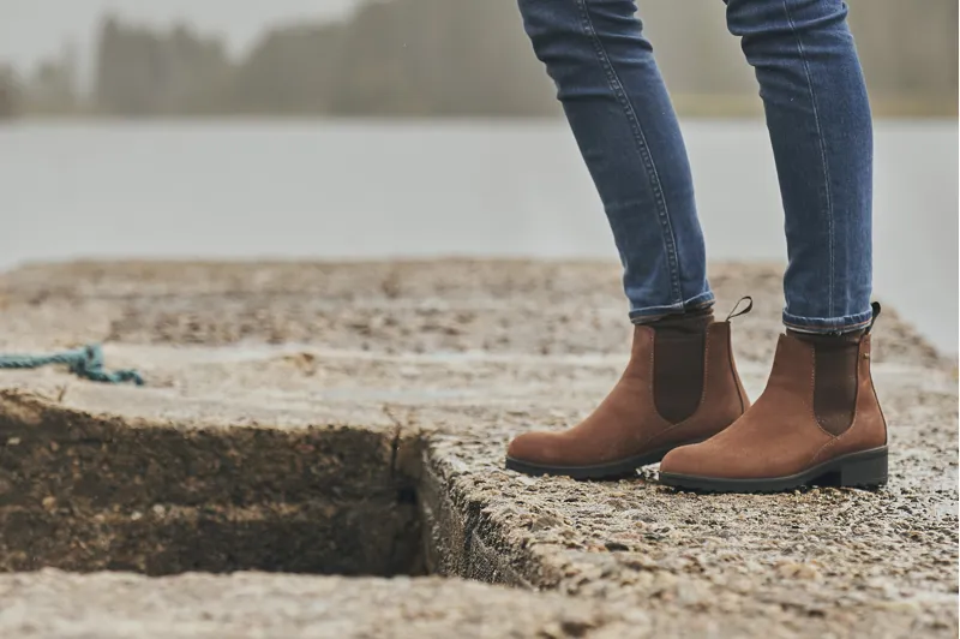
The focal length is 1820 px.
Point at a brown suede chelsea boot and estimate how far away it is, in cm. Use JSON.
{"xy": [646, 404], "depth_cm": 216.9}
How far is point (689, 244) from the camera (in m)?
2.114
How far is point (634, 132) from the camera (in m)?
2.096
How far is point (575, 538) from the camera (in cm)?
190.9
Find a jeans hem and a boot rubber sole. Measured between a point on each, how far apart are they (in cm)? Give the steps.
Jeans hem: at (828, 323), depth ≈ 204.6 cm
Boot rubber sole: at (816, 475), depth ≈ 209.4 cm
Offset across the image ≈ 17.4 cm
Depth offset = 209.4 - 204.6 = 4.8 cm
Straight-line distance = √(offset across the image² + depth offset²) = √(17.4² + 4.8²) = 18.0 cm
